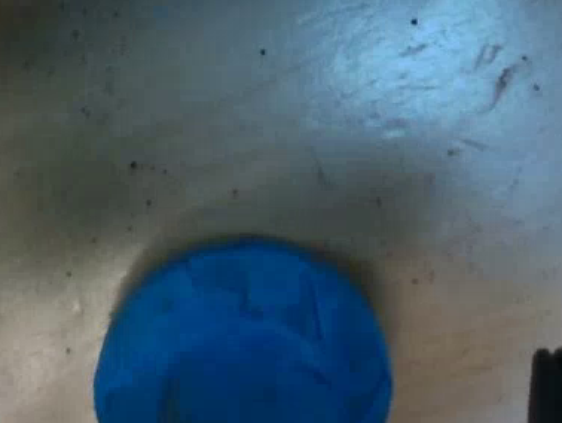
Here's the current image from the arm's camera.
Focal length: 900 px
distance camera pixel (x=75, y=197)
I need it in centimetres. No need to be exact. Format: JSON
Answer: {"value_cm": 15}
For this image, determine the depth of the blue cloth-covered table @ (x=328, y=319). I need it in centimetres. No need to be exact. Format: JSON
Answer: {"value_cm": null}
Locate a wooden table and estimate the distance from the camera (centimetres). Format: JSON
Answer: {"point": [421, 75], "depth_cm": 15}
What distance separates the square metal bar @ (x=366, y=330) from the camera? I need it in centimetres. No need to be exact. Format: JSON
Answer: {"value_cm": null}
